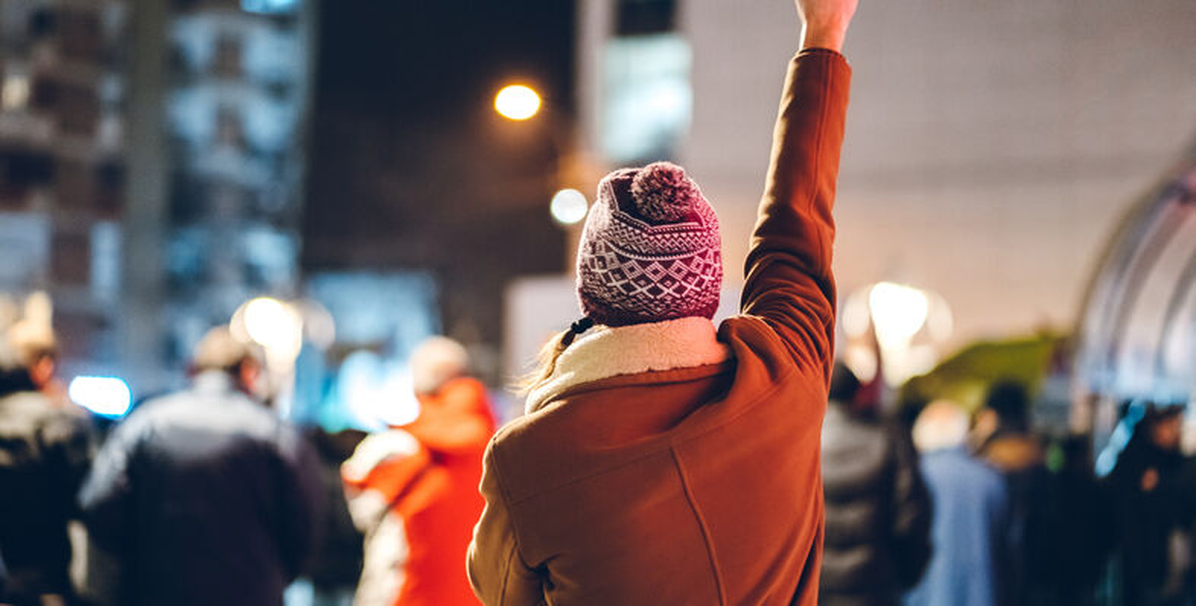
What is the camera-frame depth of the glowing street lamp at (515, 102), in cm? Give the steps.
Edges: (493, 102), (542, 102)
True size parallel to the image plane ≈ 35.0 cm
Size in the image = 542 − 493 = 49 px
Focal length ≈ 1110 px
Depth = focal length × true size ÷ size in the image = 1110 × 35.0 ÷ 49 = 792.9 cm
